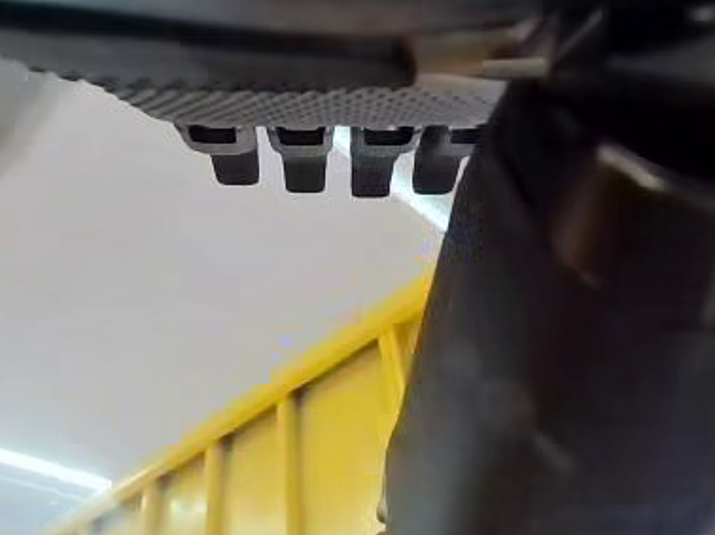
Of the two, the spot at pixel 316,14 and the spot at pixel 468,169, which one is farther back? the spot at pixel 468,169
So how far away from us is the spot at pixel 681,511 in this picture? roughly 5.2 cm
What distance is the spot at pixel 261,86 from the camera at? roughly 6.4 cm
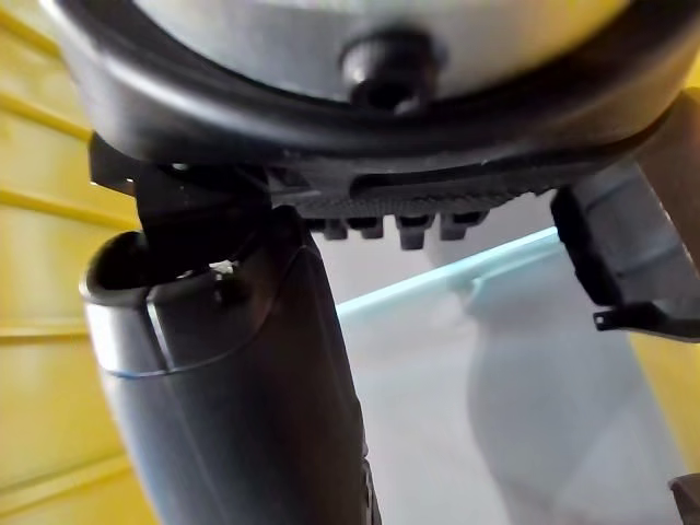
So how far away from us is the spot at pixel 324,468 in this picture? roughly 7.3 cm
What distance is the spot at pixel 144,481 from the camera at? roughly 6.9 cm
